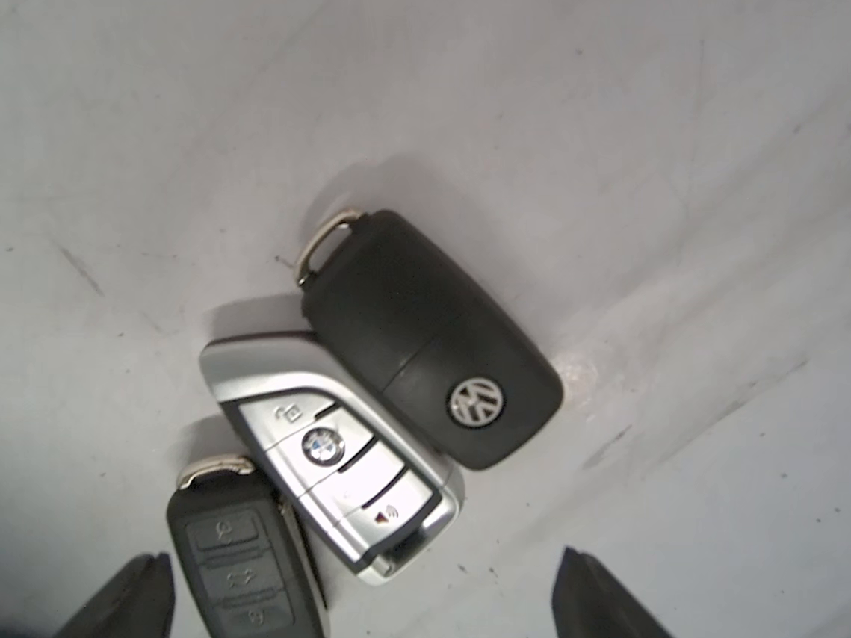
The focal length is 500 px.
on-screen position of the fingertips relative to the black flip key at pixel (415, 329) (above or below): Below
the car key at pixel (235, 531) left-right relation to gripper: Left
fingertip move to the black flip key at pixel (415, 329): 0.010 m to the right, 0.032 m up, 0.035 m forward
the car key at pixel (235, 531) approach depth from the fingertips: 0.029 m
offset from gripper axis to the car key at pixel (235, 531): 0.035 m to the left, 0.022 m down
